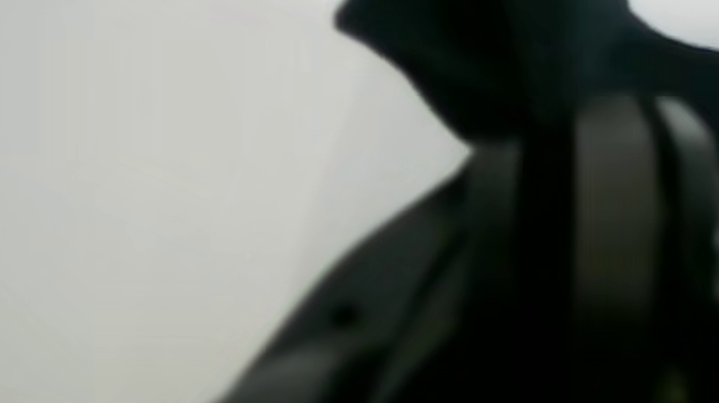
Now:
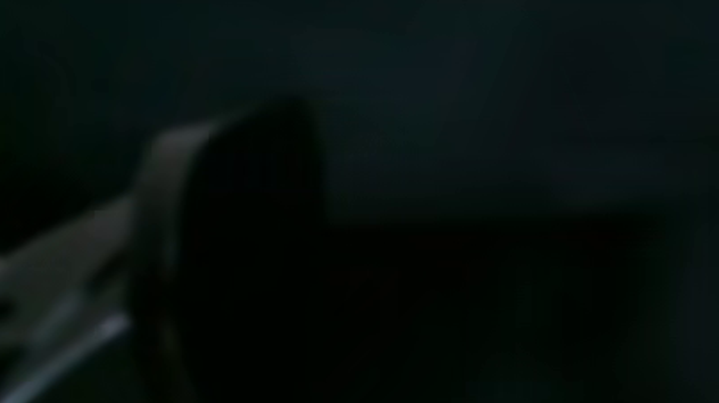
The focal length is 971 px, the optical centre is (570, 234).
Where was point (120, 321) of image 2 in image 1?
on the gripper
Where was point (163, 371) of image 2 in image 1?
on the gripper
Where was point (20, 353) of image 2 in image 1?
on the gripper
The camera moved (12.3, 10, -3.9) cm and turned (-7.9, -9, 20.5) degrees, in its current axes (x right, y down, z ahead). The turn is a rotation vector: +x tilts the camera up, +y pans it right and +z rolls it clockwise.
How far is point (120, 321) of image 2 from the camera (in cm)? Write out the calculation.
Match in image 1: it moves with the camera, so can't triangulate
Depth ≈ 7.8 cm
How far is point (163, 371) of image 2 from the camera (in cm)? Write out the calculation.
Match in image 1: it moves with the camera, so can't triangulate
Depth ≈ 8.1 cm
